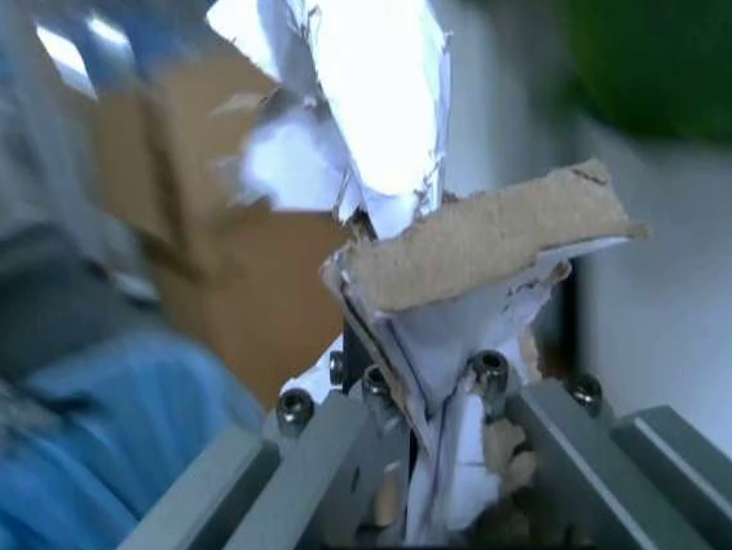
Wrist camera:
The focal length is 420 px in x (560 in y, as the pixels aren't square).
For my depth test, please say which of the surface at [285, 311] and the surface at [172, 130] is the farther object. The surface at [285, 311].
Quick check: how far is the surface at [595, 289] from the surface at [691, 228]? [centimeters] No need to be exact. 15 cm.
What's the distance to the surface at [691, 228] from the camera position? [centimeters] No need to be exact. 39 cm.
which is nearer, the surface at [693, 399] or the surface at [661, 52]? The surface at [661, 52].
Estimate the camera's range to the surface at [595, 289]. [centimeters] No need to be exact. 53 cm.
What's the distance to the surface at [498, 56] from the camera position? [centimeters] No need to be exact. 59 cm.
